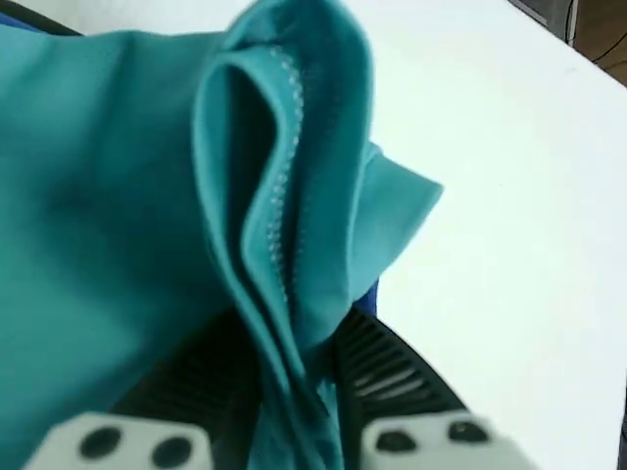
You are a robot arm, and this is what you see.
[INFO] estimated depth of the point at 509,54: 28.2 cm
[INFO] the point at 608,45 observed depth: 137.6 cm
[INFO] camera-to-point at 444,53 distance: 25.8 cm
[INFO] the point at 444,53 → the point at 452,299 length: 14.3 cm
